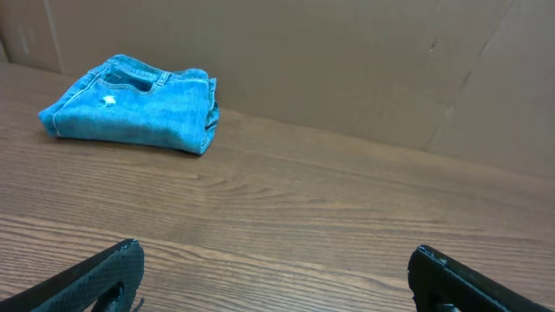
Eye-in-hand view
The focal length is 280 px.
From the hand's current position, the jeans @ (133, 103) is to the left.
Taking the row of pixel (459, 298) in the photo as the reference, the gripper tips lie above it.
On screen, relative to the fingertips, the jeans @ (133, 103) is higher.
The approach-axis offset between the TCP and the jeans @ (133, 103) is 14 inches.
